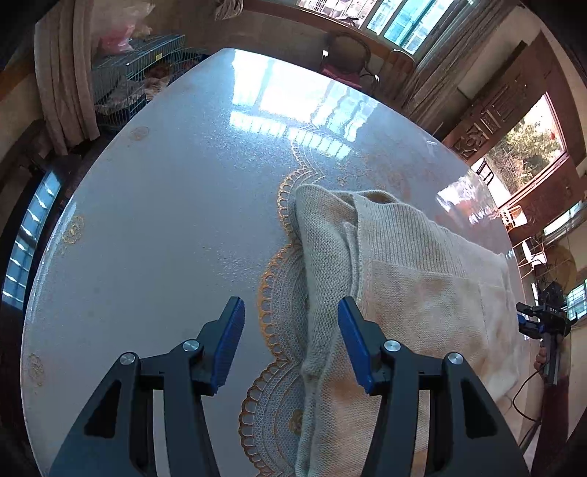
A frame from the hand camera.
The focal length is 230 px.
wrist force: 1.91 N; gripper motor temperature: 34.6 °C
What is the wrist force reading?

The wrist force reading is 1.91 N.

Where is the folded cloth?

The folded cloth is on the shiny table.

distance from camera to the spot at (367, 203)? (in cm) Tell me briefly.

20.5 cm or so.

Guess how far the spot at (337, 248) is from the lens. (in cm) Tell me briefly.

Roughly 16.2 cm.

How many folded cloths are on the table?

One folded cloth.

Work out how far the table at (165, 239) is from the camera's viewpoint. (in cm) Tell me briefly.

Maybe 15.1 cm.

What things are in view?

A shiny table with gold lace patterns, a folded beige and grey cloth, black gripper fingers, a wire cage, chairs, curtains, windows and an open door are in view.

